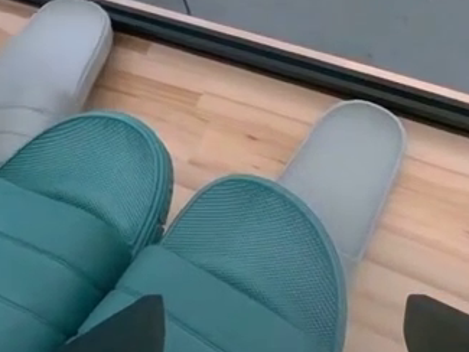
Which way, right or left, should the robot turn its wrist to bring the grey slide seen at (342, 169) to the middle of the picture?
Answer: right
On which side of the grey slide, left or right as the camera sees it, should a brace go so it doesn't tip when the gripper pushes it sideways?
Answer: right
